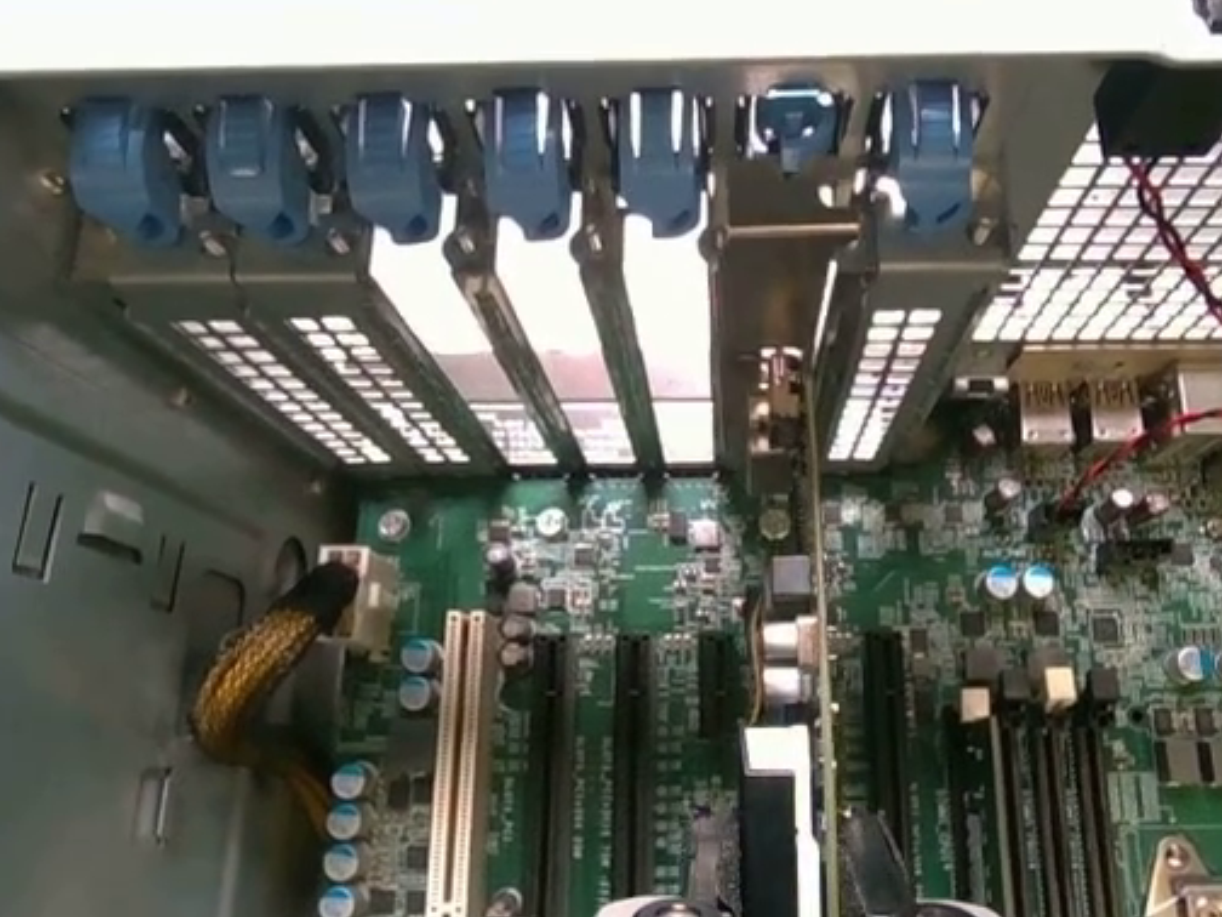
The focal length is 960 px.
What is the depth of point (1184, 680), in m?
0.232
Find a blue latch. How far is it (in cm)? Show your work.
Pixel: (524, 166)
Endpoints: (523, 90), (531, 237)
Size in pixels = √((531 − 523)² + (237 − 90)²) = 147 px
Actual size ≈ 2.1 cm
Depth = focal length × actual size / size in pixels = 960 × 2.1 / 147 = 13.7 cm
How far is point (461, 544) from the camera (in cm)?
24.9
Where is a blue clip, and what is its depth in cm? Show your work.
Pixel: (124, 180)
Endpoints: (124, 100), (124, 236)
Size in pixels = 236 − 100 = 136 px
Actual size ≈ 2.0 cm
Depth = focal length × actual size / size in pixels = 960 × 2.0 / 136 = 14.1 cm
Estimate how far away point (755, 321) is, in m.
0.167
